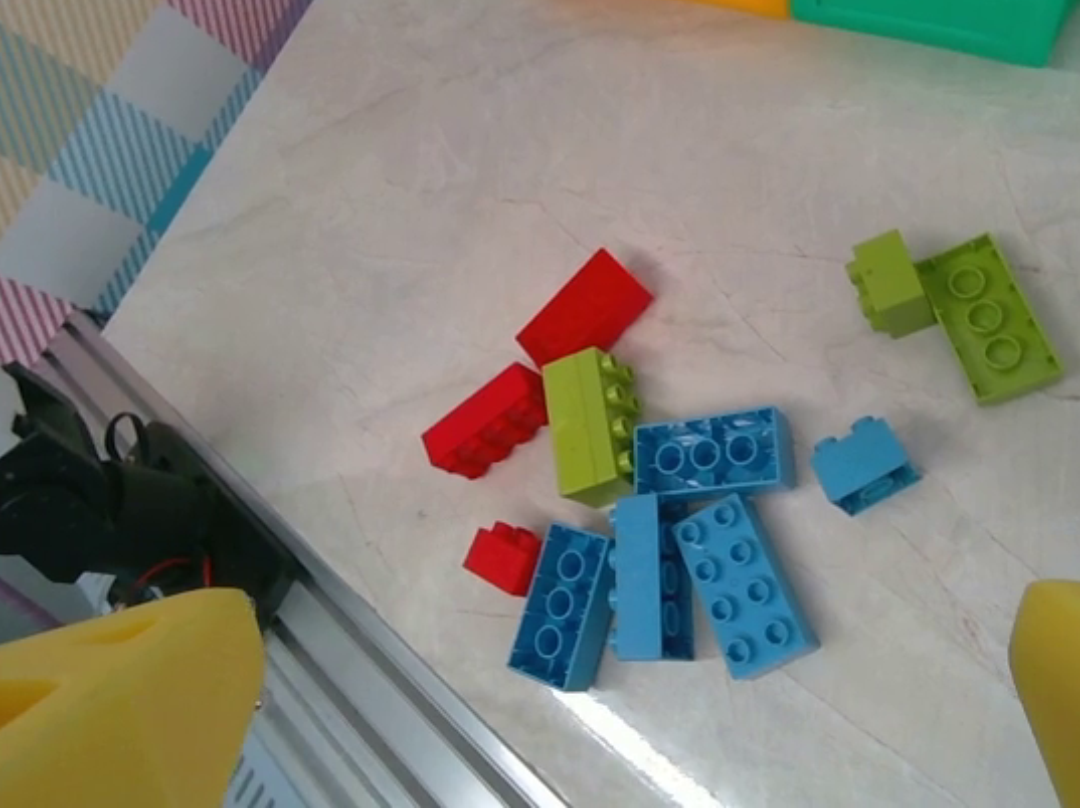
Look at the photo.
Input: To pick up the light blue lego at (863, 467), how wide is it across, in mm? Roughly is fine.
Output: 32
Input: The blue brick at (743, 587) width, in mm? Roughly is fine.
Output: 33
Input: For this image, determine the depth of the light blue lego at (863, 467). I need it in mm. Roughly is fine.
Output: 285
Input: In this image, which is closer: the blue brick at (743, 587) or the lime green brick at (592, 400)?
Output: blue brick
Input: Give an estimate of the distance between the blue brick at (743, 587) and the lime green brick at (592, 400). I need it in mm. Roughly is fine.
Output: 103
